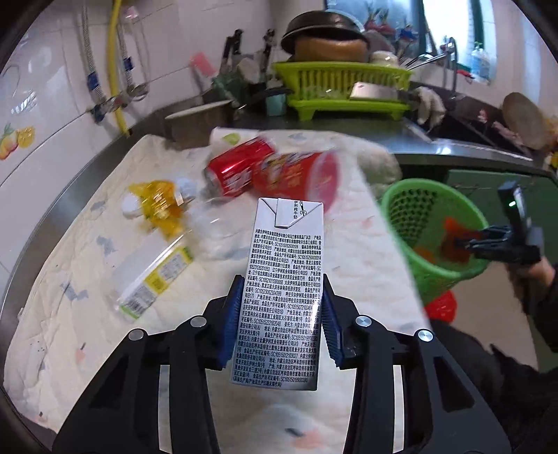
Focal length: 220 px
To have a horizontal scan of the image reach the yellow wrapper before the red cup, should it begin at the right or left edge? left
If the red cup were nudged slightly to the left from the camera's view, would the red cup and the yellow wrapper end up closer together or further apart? closer together
